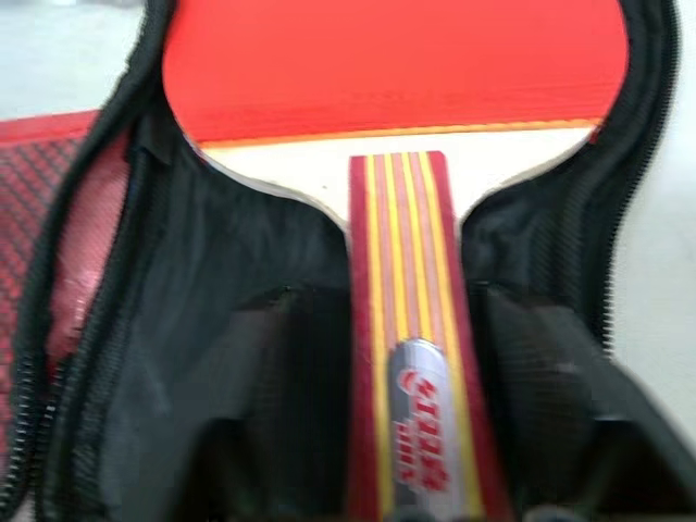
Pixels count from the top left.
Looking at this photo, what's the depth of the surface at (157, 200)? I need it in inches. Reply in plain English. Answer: I'd say 4.9 in.
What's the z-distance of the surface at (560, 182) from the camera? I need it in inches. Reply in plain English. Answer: It's about 4.6 in away.
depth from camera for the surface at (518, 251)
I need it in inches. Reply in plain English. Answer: The depth is 4.2 in.
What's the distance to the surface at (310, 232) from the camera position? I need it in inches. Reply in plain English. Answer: Roughly 4.3 in from the viewpoint.
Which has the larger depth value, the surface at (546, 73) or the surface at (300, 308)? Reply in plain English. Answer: The surface at (546, 73).
